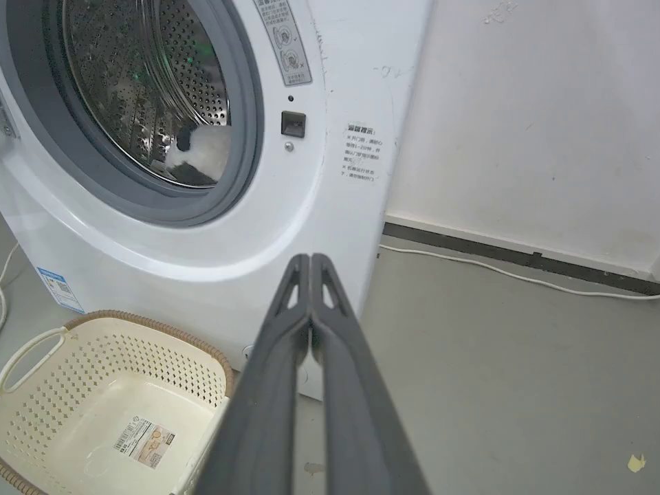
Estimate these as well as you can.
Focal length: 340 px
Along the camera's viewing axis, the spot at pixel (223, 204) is 15.9 inches out.
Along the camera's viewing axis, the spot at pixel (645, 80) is 24.9 inches out.
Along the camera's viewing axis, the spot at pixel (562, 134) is 28.1 inches out.
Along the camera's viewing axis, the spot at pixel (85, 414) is 20.5 inches out.
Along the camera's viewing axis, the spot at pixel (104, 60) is 17.8 inches out.
